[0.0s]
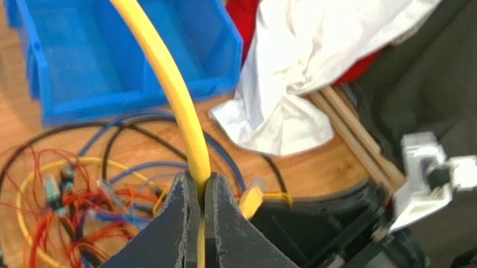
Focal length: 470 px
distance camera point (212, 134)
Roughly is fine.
75 centimetres.
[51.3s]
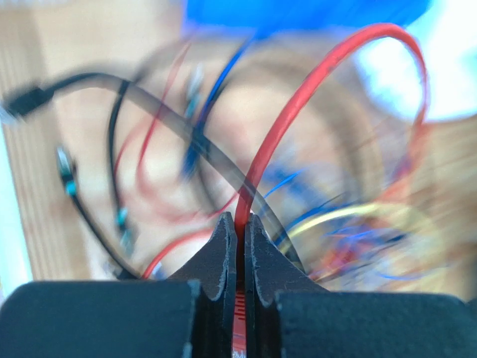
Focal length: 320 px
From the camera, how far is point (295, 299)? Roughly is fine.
3 centimetres.
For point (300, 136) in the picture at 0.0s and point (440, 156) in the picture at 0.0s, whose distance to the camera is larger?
Point (300, 136) in the picture at 0.0s.
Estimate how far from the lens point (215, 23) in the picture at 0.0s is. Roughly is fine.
75 centimetres.
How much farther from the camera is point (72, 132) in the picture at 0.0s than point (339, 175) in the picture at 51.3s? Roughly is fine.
24 centimetres.
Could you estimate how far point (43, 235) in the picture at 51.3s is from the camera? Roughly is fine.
30 centimetres.
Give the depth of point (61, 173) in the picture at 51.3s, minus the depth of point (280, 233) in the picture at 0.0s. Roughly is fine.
-10 centimetres.
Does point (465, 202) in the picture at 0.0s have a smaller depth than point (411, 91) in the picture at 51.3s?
No.
